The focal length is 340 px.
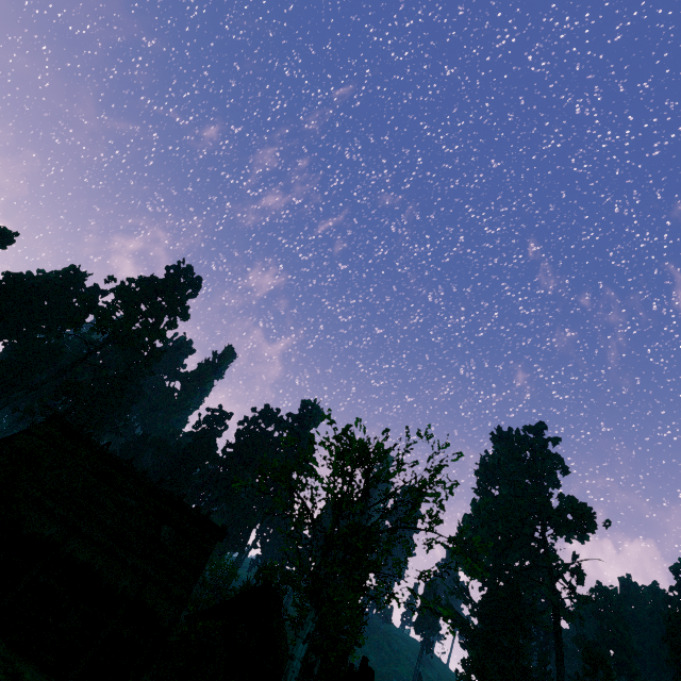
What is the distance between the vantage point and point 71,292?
71500 millimetres

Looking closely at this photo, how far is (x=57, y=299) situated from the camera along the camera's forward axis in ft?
226

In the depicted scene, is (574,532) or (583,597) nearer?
(583,597)

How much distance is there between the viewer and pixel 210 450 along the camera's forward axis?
76688 millimetres

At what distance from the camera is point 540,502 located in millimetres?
64000

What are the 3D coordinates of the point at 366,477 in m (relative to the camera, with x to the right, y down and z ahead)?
(1.57, 8.26, 20.56)

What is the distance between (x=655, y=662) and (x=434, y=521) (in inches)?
3828

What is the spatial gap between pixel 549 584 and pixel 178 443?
75.1 m

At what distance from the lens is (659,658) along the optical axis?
69.2 meters

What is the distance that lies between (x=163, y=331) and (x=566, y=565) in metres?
86.5

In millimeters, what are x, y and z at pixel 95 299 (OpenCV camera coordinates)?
(-52988, -8850, 73562)

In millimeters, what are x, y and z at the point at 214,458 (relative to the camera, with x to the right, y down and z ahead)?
(-27889, 26006, 75312)

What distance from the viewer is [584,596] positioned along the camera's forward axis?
1983 inches

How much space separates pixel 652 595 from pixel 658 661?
13841 mm

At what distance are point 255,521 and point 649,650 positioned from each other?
89.3 metres

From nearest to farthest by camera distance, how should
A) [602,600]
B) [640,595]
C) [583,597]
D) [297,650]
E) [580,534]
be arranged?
[297,650]
[583,597]
[580,534]
[602,600]
[640,595]

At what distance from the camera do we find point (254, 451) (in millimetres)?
76812

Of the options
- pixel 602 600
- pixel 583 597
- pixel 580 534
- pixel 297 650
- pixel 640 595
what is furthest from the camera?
pixel 640 595

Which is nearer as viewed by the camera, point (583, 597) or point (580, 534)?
point (583, 597)

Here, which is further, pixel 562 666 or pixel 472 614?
pixel 472 614

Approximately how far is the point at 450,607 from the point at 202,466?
59.5m

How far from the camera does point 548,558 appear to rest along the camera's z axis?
59375mm

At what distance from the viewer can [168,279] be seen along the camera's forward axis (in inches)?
3039
